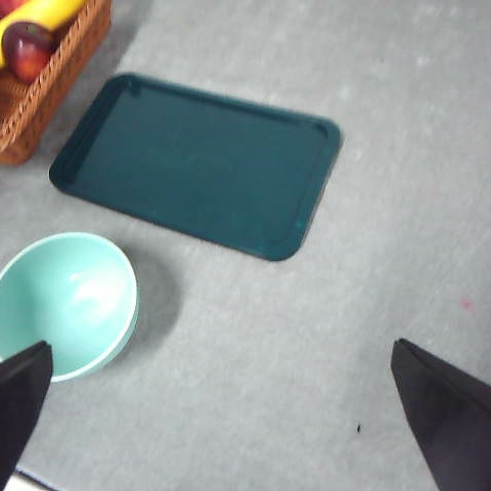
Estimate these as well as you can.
Left/right direction to push the teal bowl at (64, 294) to the dark green tray at (224, 171): right.
Along the image's vertical axis, the teal bowl at (64, 294) is displaced from the dark green tray at (224, 171) in this direction: down.
